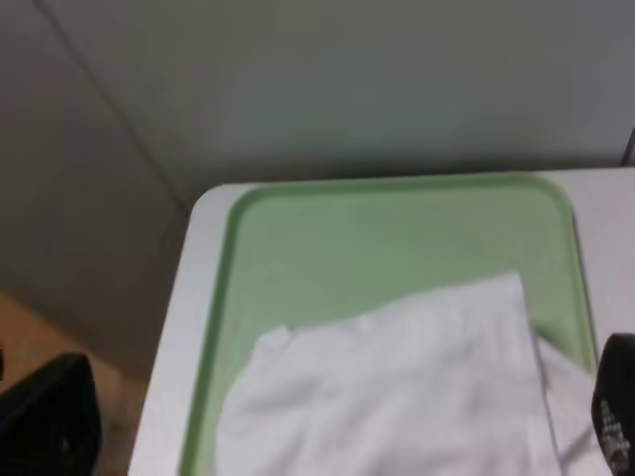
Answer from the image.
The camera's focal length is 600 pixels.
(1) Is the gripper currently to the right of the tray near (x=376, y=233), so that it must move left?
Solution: nope
